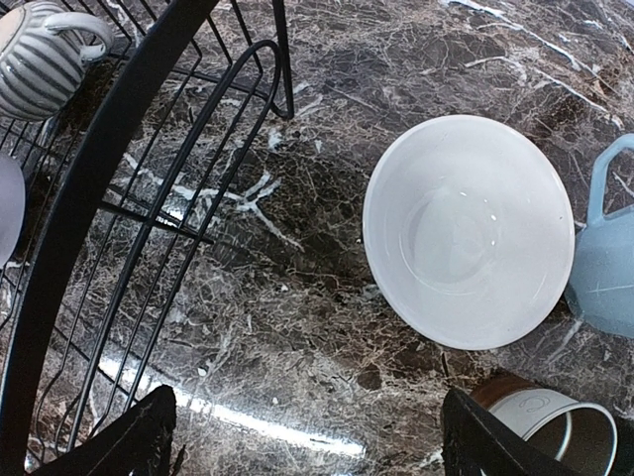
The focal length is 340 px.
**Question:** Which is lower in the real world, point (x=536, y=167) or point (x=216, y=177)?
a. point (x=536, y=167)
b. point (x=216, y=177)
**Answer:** b. point (x=216, y=177)

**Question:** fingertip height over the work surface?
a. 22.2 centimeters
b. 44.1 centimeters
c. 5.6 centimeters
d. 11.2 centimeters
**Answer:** d. 11.2 centimeters

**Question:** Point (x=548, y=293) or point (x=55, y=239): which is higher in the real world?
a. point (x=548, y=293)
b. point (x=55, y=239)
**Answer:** b. point (x=55, y=239)

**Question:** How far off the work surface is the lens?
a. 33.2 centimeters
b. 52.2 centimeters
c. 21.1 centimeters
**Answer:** c. 21.1 centimeters

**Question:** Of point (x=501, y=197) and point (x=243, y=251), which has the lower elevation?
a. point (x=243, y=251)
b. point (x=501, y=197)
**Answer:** a. point (x=243, y=251)

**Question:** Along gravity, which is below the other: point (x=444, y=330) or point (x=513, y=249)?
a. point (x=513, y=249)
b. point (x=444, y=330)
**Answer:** a. point (x=513, y=249)

